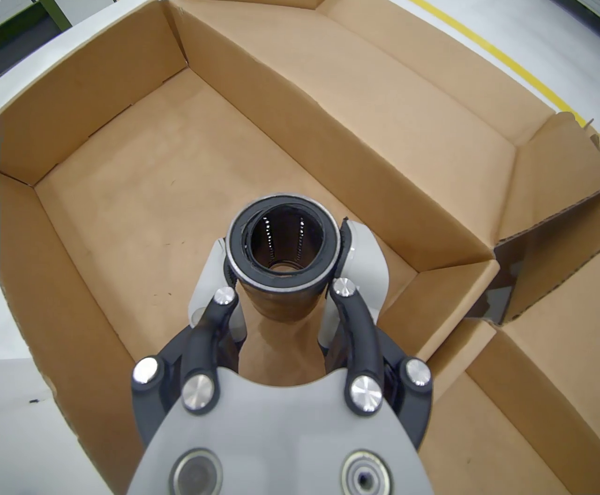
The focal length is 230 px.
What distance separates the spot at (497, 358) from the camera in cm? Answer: 11.3 centimeters.
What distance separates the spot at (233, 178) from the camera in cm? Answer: 19.7 centimeters.
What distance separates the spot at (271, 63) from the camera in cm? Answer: 14.7 centimeters.
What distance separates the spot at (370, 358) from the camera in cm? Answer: 6.4 centimeters.
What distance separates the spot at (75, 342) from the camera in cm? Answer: 13.3 centimeters.
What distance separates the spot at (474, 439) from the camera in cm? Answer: 13.6 centimeters.
